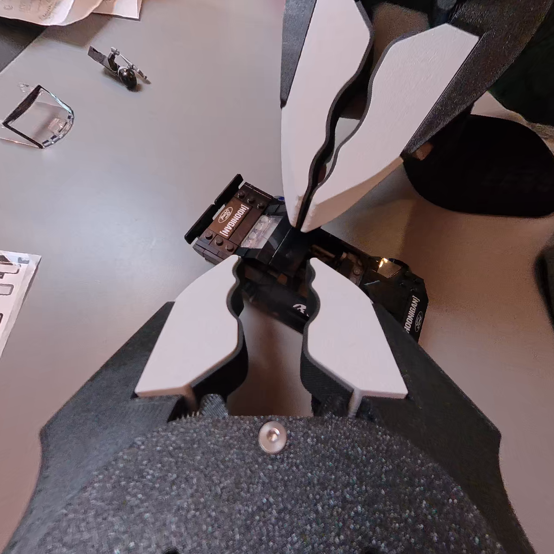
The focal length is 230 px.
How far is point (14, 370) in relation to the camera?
0.427 ft

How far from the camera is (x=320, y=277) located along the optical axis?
10.9 centimetres

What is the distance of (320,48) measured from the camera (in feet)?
0.319

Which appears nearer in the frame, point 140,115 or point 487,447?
point 487,447

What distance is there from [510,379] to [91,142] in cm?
38.2

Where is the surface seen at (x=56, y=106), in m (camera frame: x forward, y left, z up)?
(0.200, 0.190, 0.147)

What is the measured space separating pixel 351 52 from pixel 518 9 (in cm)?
5.2

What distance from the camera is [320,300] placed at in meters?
0.094

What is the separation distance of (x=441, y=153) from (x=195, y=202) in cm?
24.0

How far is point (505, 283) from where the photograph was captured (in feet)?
0.683

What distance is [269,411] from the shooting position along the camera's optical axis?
143mm

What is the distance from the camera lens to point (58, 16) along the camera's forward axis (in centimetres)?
21.8

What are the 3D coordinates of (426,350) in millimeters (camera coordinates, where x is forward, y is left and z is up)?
(174, -112, -55)

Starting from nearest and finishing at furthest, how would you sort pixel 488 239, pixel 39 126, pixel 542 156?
pixel 39 126 < pixel 488 239 < pixel 542 156

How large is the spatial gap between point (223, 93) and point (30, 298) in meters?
0.246

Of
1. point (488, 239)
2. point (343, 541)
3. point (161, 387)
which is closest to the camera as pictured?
point (343, 541)

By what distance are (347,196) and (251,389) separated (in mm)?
125

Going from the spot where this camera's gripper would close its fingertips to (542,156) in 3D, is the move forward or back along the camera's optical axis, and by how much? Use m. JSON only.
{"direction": "forward", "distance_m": 0.109}

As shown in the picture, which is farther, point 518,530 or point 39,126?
point 39,126

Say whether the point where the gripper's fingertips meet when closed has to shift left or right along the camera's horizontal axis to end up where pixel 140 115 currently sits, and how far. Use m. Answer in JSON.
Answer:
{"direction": "left", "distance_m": 0.123}

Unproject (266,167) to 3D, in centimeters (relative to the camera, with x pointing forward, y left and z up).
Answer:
(21.4, 1.0, 10.1)

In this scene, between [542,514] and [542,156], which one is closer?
[542,514]

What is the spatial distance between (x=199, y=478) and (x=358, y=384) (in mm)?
43

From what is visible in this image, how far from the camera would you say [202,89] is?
23.9 cm

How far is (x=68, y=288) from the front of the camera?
0.150 metres

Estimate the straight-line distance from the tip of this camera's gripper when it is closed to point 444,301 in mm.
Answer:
151

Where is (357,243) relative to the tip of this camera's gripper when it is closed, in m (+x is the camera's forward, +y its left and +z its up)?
(0.056, -0.071, 0.020)
